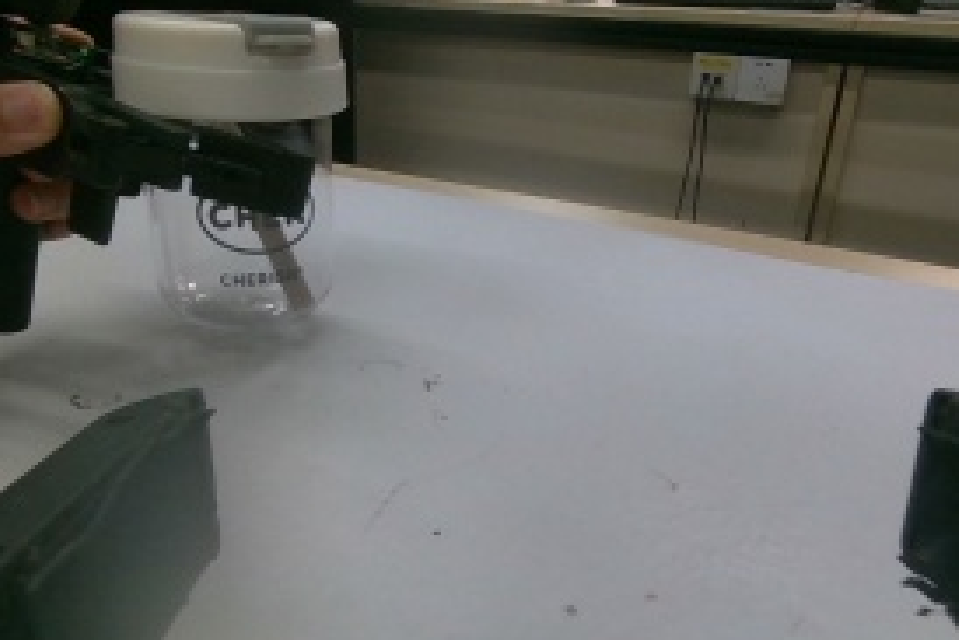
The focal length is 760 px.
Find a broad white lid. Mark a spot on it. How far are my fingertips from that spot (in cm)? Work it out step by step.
Where the fingertips would meet: at (549, 414), depth ≈ 11.2 cm
Broad white lid: at (208, 64), depth ≈ 25.9 cm
Ahead = object depth − fingertip depth = 25.9 − 11.2 = 14.7 cm
Right of the fingertips ≈ -10.5 cm
Down from the fingertips ≈ -11.1 cm
Straight-line distance = √(ahead² + right² + down²) = √(14.7² + (-10.5)² + (-11.1)²) = 21.2 cm
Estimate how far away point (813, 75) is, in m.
1.340
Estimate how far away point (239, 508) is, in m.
0.230
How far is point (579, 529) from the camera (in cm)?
22.2
